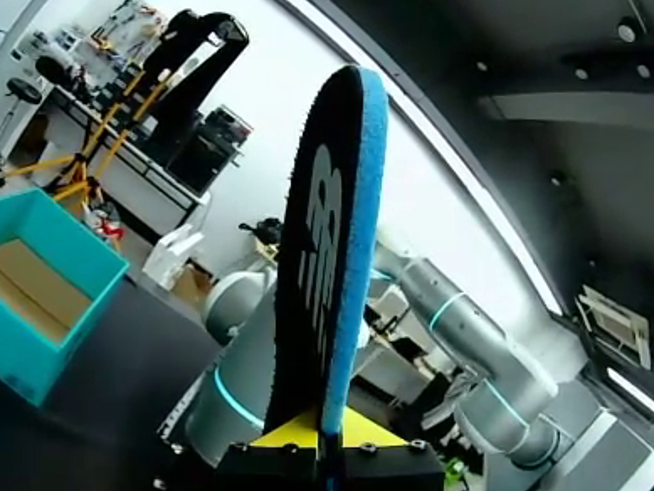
Query: From where the camera stands, is the surface at 42,168 or the surface at 273,168 closer?
A) the surface at 42,168 B) the surface at 273,168
Result: A) the surface at 42,168
Query: I need to know which of the surface at 209,411 and the surface at 143,24 is farther from the camera.
A) the surface at 143,24 B) the surface at 209,411
Result: A) the surface at 143,24
Query: is the surface at 622,332 further away than 6 meters from cam
A) No B) Yes
Result: A) No
Query: How distant is the surface at 217,189 from the surface at 622,332?
A) 4.28 meters B) 8.82 meters C) 18.14 meters
Result: A) 4.28 meters
